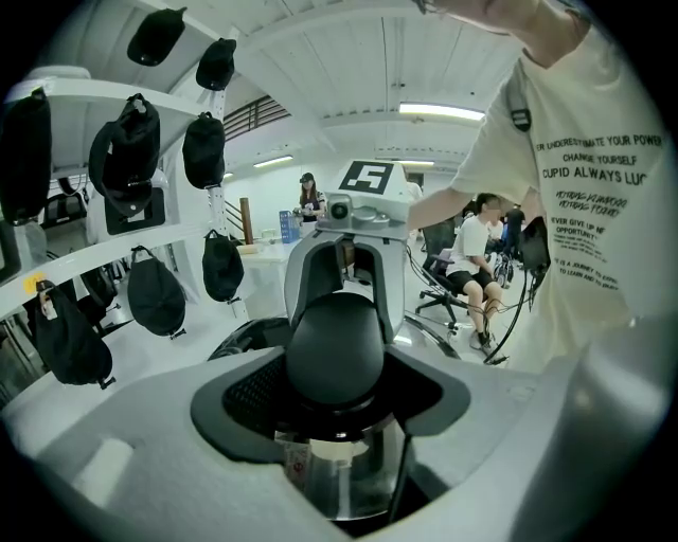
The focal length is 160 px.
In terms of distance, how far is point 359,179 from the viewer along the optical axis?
6.15 inches

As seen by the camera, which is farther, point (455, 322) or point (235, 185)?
point (235, 185)

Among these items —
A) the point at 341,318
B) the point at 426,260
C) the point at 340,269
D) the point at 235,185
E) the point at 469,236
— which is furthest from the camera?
the point at 235,185

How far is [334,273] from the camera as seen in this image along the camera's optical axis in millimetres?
190

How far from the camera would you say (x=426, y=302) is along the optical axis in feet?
5.858

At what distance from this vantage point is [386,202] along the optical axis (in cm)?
14.4

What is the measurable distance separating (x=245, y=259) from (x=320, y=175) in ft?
12.155

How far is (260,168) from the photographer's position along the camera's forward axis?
4.001 m

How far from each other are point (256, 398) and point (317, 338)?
0.161 ft

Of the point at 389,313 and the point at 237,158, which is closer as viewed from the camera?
the point at 389,313

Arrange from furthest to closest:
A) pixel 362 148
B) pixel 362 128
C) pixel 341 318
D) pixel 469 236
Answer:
pixel 362 148, pixel 362 128, pixel 469 236, pixel 341 318

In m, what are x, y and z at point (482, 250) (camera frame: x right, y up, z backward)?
(1.323, 0.168, -1.128)

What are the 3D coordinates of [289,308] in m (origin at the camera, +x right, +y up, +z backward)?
(-0.035, -0.031, -0.120)

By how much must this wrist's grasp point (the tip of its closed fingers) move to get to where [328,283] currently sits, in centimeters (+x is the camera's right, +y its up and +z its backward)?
(-1.5, 3.6, -8.2)

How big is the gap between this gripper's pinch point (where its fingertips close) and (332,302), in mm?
31

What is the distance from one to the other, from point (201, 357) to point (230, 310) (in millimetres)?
255

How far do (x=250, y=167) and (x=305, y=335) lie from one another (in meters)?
5.577

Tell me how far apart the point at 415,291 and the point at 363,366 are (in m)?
2.287

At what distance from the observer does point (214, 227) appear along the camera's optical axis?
49.0 centimetres

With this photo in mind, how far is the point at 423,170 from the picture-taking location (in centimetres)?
488.8

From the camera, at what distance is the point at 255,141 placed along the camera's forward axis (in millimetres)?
3076

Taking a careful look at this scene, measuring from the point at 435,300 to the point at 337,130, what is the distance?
12.467ft

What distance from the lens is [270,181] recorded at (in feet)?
13.349

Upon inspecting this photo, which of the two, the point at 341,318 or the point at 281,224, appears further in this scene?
the point at 281,224

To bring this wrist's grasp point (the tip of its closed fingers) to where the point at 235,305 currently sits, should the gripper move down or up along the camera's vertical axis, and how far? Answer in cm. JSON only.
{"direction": "down", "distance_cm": 9.9}

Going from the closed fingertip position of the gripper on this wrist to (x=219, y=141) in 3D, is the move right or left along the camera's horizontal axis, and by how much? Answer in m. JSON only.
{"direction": "left", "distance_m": 0.369}

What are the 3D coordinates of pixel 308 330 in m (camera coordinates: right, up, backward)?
(-0.016, -0.038, -0.094)
